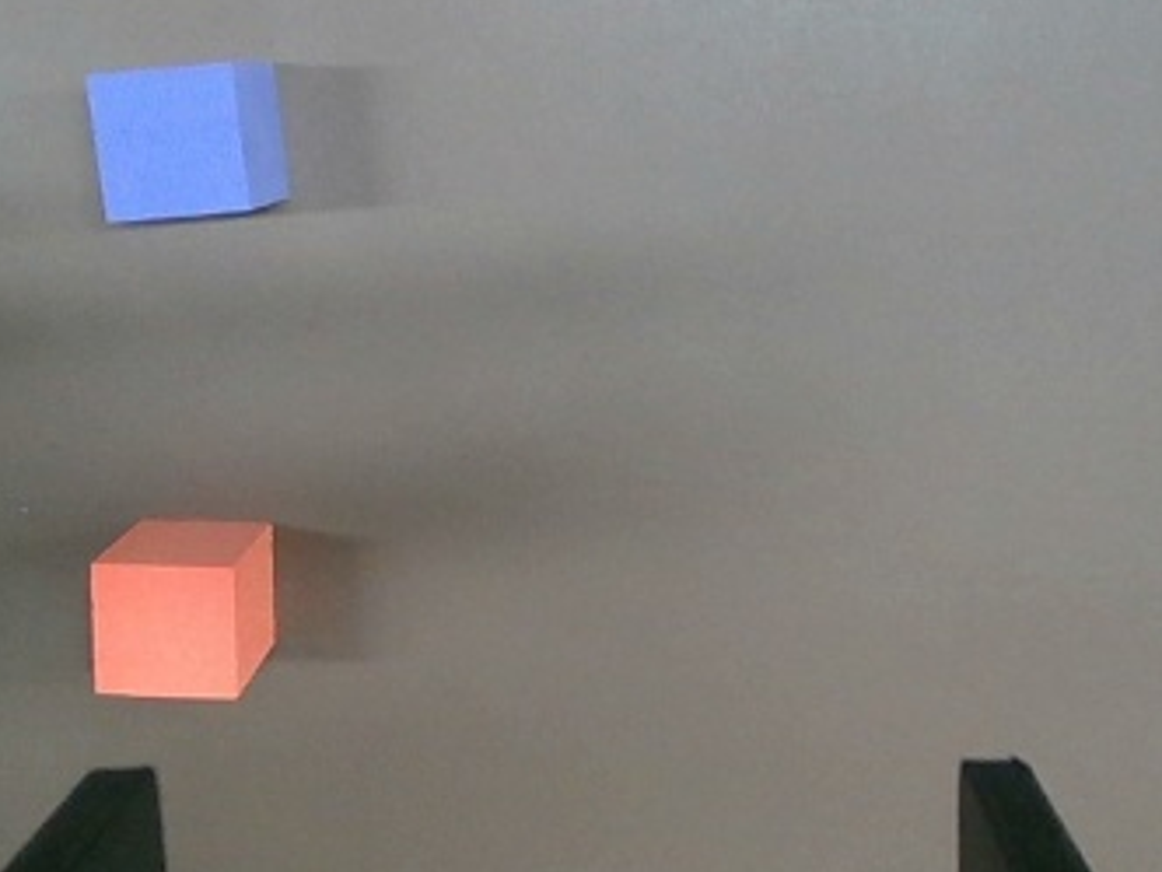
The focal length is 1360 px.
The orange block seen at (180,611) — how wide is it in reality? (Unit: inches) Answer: 3.2 inches or so.
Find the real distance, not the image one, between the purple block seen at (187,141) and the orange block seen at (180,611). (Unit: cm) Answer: Best guess: 19.9 centimetres.
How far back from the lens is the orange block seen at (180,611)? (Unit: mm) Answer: Roughly 574 millimetres from the viewpoint.
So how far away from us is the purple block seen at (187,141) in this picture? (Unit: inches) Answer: 21.1 inches, roughly.
